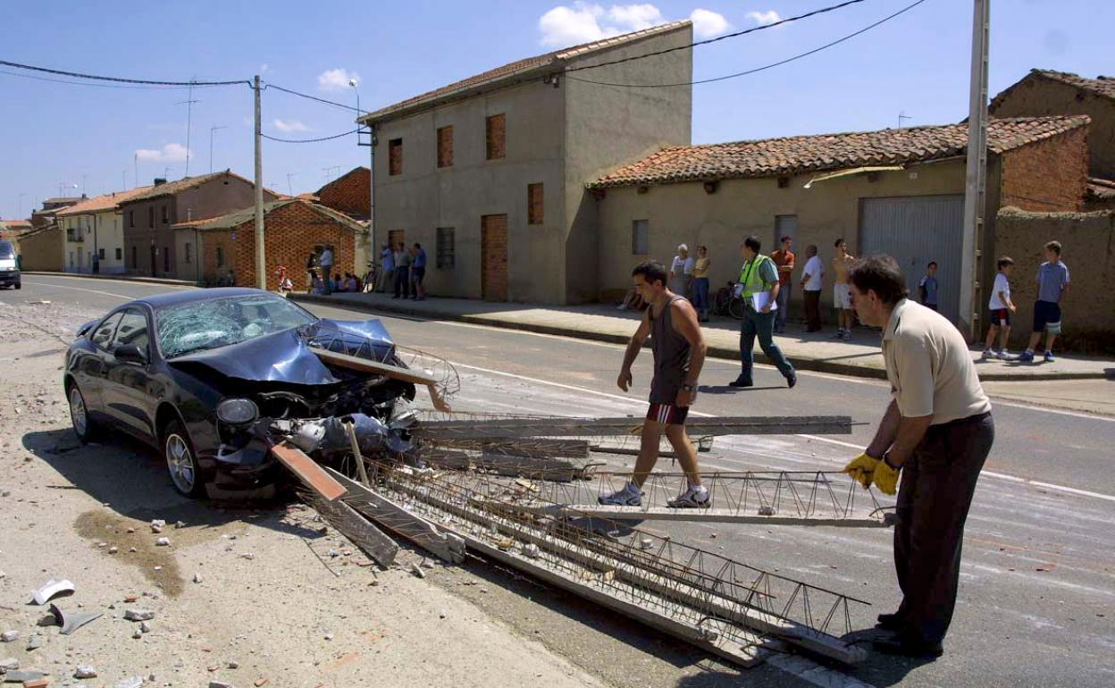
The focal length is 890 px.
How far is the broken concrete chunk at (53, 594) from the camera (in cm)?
450.4
